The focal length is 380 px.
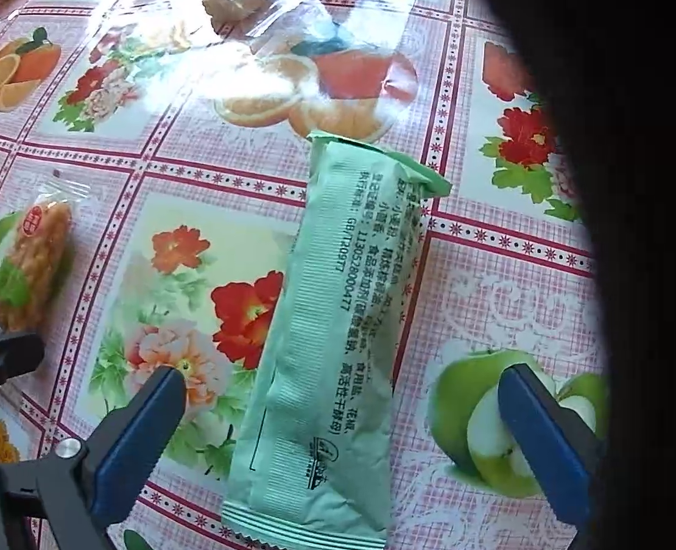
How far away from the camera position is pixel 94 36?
17.9 centimetres

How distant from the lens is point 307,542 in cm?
9.1

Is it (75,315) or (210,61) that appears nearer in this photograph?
(75,315)

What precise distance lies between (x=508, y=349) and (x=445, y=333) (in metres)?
0.023

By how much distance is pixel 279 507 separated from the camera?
9.2 centimetres

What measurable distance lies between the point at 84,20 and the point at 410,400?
0.319 m

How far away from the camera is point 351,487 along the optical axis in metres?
0.093

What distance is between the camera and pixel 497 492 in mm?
99

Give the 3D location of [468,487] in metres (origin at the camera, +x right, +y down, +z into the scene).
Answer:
(0.041, 0.068, 0.100)

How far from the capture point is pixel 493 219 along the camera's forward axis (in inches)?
4.90

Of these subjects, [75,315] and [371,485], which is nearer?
[371,485]

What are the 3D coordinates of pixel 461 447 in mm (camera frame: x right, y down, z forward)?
(39, 54, 105)

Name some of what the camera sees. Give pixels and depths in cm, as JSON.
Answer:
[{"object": "long green snack packet", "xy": [336, 338], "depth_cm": 9.5}]

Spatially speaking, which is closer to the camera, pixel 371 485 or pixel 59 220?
pixel 371 485

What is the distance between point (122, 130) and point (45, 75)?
11.6cm

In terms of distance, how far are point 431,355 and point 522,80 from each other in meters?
0.130

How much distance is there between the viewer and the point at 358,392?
9.4 centimetres

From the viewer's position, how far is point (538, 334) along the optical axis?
0.369ft
